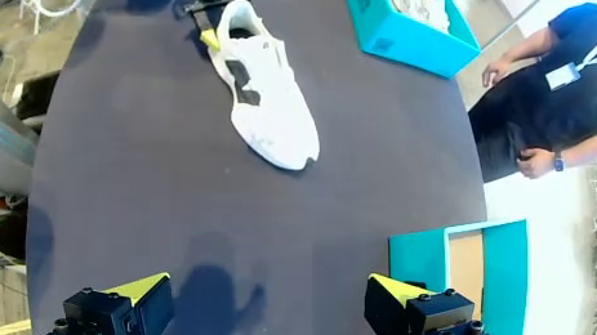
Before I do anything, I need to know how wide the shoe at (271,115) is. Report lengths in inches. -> around 4.0 inches
